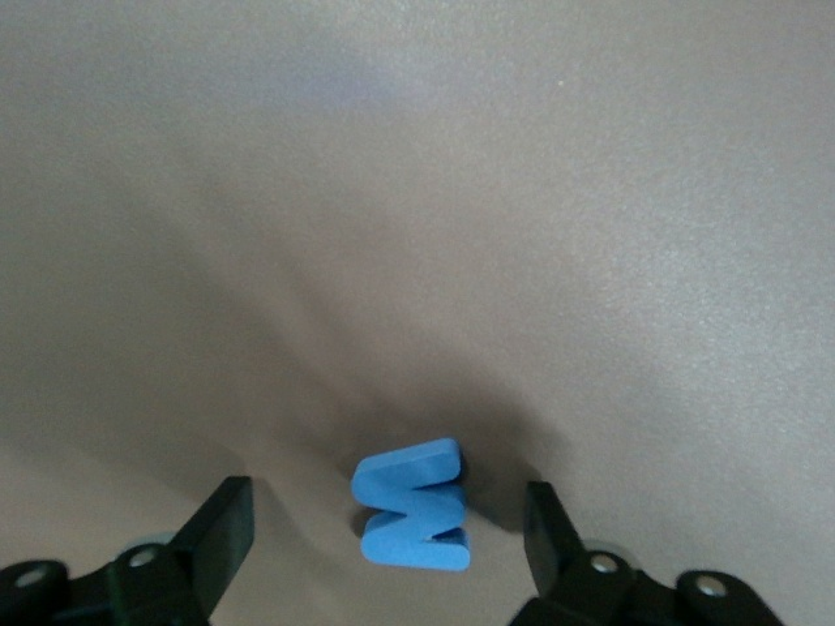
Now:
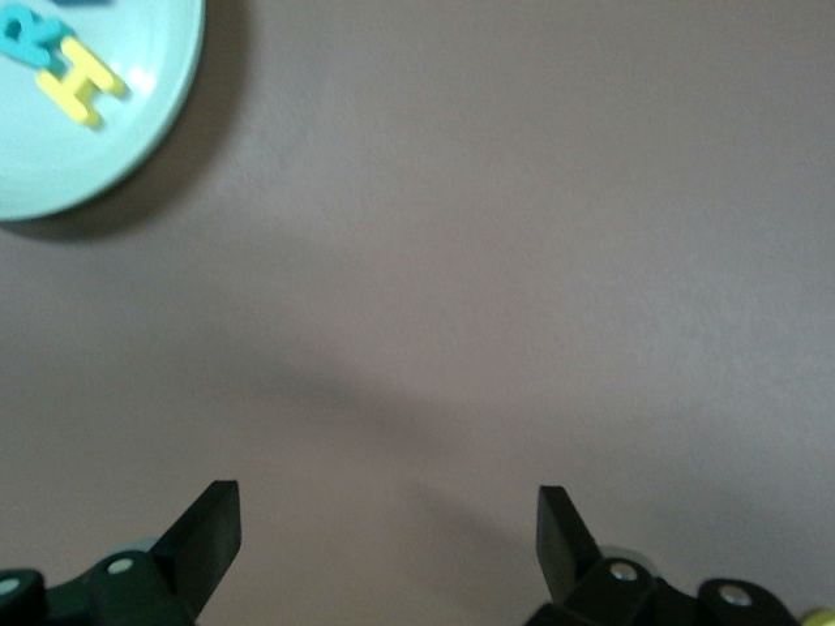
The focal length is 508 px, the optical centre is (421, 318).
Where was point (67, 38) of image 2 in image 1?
out of view
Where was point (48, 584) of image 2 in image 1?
on the gripper
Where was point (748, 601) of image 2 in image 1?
on the gripper
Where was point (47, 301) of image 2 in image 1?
out of view
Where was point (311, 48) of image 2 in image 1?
out of view
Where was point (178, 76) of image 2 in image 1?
out of view
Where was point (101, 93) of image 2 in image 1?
out of view
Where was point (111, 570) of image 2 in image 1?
on the gripper
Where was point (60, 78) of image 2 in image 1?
out of view
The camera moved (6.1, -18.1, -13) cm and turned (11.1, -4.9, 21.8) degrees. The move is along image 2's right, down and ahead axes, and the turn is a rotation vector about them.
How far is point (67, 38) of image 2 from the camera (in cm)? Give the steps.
Same point in image 1: out of view, so can't triangulate
Depth by eye ≈ 24.3 cm
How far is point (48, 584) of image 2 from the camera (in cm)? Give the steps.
Same point in image 1: it moves with the camera, so can't triangulate
Depth by eye ≈ 27.2 cm
